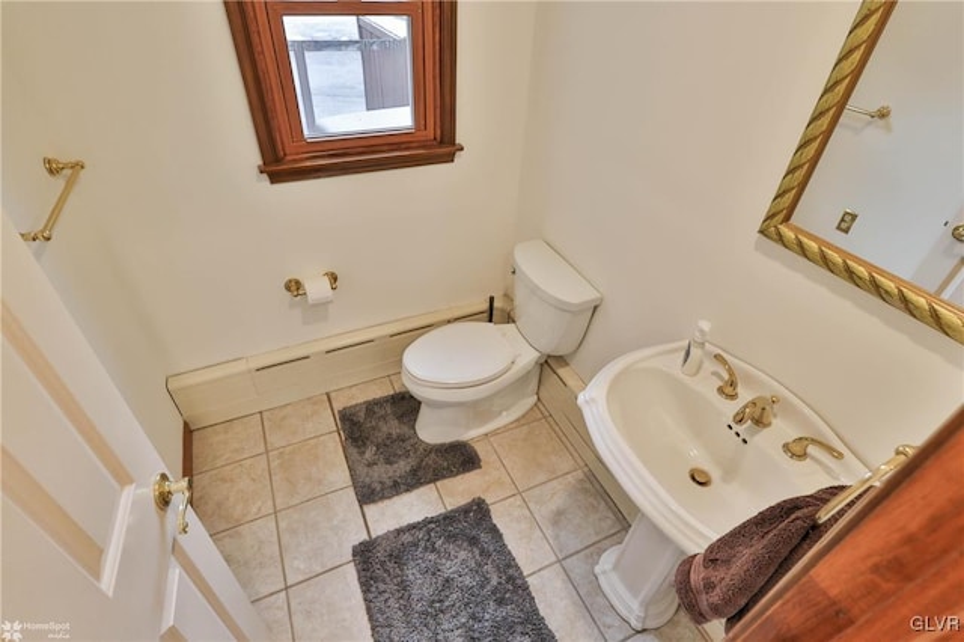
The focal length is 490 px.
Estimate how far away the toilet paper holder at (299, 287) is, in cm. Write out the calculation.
Opposite edges: (284, 289), (338, 279)
True span ≈ 21.2 cm
Span in pixels = √((338 - 284)² + (289 - 279)²) = 55 px
Distance from the camera = focal length · true span / span in pixels = 490 · 21.2 / 55 = 188.9 cm
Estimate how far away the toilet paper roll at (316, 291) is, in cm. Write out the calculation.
Opposite edges: (315, 275), (322, 303)
True span ≈ 11.0 cm
Span in pixels = √((322 - 315)² + (303 - 275)²) = 29 px
Distance from the camera = focal length · true span / span in pixels = 490 · 11.0 / 29 = 185.9 cm
